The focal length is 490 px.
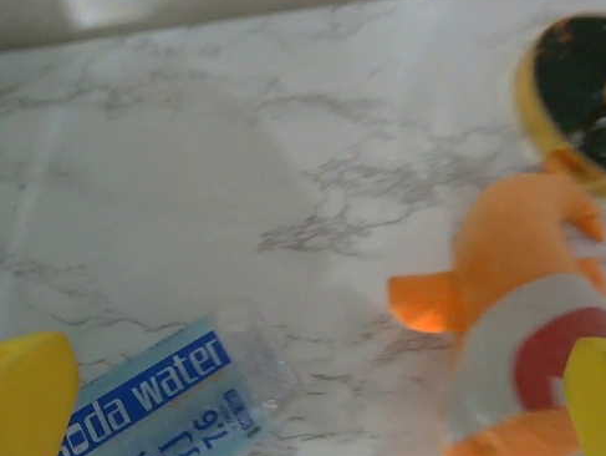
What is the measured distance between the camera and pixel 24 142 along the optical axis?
288 millimetres

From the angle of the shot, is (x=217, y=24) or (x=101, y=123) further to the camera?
(x=217, y=24)

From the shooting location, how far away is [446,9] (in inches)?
14.48

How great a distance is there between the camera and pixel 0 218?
0.270 m

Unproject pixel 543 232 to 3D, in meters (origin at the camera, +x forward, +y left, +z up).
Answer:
(0.238, -0.119, -0.002)

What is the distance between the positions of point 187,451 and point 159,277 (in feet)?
0.342

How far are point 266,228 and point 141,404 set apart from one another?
12.3 centimetres

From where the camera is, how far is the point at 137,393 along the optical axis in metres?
0.193

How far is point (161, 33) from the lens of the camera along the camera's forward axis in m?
0.329

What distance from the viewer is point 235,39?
0.334 metres

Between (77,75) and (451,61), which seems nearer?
(77,75)

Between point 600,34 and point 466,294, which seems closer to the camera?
point 466,294

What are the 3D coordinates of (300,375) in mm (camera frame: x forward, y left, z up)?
(258, 1, -77)

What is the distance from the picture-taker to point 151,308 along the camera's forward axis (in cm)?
26.2

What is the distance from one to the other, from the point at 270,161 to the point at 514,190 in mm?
143

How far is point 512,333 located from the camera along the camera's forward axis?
0.663ft

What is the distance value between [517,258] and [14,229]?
26.2 centimetres
